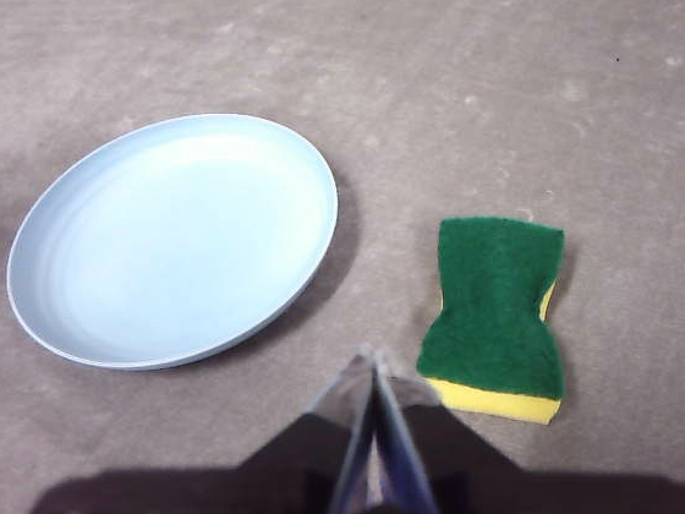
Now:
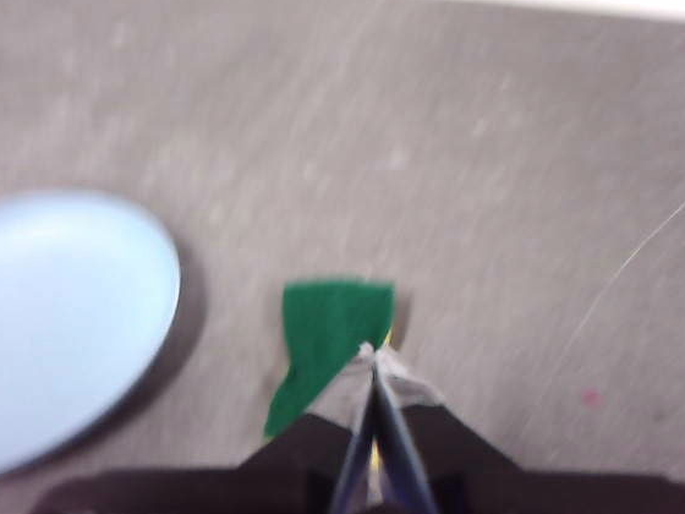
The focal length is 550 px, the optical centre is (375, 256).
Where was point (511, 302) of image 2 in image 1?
out of view
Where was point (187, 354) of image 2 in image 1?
[340, 278]
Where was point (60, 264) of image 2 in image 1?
[225, 180]
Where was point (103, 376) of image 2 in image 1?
[261, 290]
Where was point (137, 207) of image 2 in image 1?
[296, 129]
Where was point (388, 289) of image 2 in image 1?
[560, 232]
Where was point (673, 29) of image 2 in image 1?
out of view
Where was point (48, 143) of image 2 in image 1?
[215, 63]
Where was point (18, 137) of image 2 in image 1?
[188, 56]
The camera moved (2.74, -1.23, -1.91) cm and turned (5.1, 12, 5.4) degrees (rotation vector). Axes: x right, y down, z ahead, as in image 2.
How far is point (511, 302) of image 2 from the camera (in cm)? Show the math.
Same point in image 1: out of view, so can't triangulate
Estimated depth ~ 36.3 cm
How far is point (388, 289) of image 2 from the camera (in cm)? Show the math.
Same point in image 1: (560, 232)
Lens distortion: small
Without the rotation = (560, 232) rotated by (-5.1, -12, -5.4) degrees = (438, 270)
Disparity in x = 438 - 388 = 50 px
Pixels from centre = 438 - 375 = 63 px
Depth = (focal length * move right - pixels from centre * move ahead) / disparity = (550 * 2.74 - 63 * (-1.91)) / 50 = (1507 - (-120.33)) / 50 = 1627.33 / 50 = 32.5 cm
